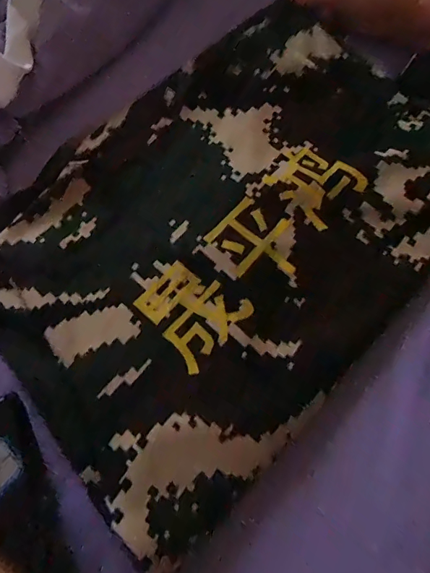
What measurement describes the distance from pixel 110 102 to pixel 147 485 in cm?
31.1

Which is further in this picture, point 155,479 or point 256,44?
point 256,44

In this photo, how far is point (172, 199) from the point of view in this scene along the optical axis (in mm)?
317

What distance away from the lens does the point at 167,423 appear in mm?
262

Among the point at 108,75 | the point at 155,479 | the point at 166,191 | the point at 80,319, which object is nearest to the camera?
the point at 155,479

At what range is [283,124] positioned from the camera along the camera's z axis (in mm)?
341

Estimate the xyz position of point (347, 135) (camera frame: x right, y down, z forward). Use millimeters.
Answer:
(111, -127, 339)

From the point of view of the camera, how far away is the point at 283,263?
0.31 meters

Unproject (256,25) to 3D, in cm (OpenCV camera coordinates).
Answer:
(4.2, -24.6, 35.4)

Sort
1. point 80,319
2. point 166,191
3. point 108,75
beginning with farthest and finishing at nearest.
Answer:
point 108,75, point 166,191, point 80,319

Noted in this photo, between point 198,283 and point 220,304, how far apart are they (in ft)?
0.07

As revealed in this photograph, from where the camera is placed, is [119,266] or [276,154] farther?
[276,154]

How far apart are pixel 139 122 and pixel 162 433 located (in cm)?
24.4

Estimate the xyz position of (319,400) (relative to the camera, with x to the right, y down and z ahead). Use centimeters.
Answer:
(6.1, 6.5, 27.9)

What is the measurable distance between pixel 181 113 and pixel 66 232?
14.7 cm

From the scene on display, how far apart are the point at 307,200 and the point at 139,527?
9.18 inches

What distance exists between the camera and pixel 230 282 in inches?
11.75

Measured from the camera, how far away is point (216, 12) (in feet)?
1.31

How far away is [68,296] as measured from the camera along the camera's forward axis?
28.6cm

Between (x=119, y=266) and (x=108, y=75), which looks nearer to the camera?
(x=119, y=266)

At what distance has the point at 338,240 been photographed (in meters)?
0.32

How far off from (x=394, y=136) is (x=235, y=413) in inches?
9.85

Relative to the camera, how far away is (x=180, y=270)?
299mm
